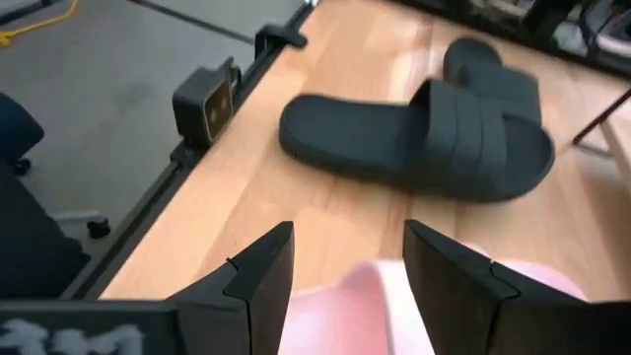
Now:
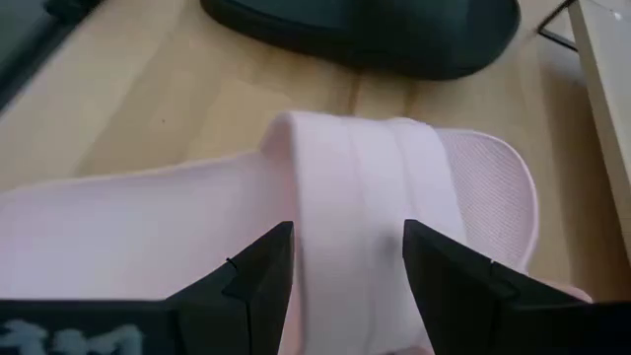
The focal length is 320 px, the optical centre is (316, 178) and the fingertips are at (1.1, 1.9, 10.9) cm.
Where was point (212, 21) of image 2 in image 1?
[289, 157]
